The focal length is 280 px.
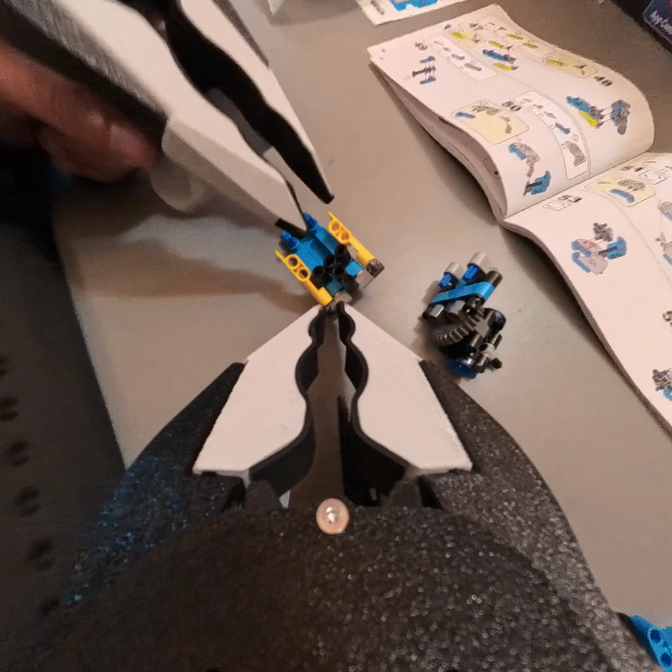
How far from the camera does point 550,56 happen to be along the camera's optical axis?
0.212 m

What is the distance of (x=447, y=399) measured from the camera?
3.18 inches

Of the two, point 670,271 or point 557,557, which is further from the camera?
point 670,271

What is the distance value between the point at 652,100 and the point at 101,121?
0.370 m

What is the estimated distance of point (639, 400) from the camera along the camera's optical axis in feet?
0.509

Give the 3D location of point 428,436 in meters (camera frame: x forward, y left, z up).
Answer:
(0.070, -0.023, -0.025)

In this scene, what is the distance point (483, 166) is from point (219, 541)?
0.233 metres

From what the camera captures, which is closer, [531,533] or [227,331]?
[531,533]

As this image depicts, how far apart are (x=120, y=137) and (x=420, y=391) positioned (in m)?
0.156

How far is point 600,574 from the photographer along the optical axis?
0.434ft

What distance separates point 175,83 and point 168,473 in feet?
0.423

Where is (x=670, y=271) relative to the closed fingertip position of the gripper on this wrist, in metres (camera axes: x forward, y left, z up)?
(0.016, -0.200, 0.023)

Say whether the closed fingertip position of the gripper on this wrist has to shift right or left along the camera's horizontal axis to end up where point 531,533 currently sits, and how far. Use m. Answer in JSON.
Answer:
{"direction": "right", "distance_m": 0.037}

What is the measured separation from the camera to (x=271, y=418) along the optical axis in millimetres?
75

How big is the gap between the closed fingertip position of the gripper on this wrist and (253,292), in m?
0.054

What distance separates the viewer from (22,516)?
0.379ft

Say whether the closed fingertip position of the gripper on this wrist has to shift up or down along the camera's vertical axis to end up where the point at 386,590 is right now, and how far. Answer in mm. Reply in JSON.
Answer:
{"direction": "down", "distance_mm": 54}

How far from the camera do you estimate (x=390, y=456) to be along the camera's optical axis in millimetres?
66

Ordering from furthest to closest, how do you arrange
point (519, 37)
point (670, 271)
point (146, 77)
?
point (519, 37), point (670, 271), point (146, 77)

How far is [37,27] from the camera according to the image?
0.261 feet

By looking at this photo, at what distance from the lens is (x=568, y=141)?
180 mm

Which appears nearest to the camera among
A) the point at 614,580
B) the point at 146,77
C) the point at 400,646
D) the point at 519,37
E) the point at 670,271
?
the point at 400,646

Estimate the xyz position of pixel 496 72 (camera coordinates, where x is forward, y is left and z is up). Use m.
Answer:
(0.208, -0.119, 0.194)

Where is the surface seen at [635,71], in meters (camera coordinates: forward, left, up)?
(0.228, -0.242, 0.214)

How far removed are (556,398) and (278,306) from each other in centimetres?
16.5

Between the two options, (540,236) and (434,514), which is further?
(540,236)

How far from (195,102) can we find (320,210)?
93 mm
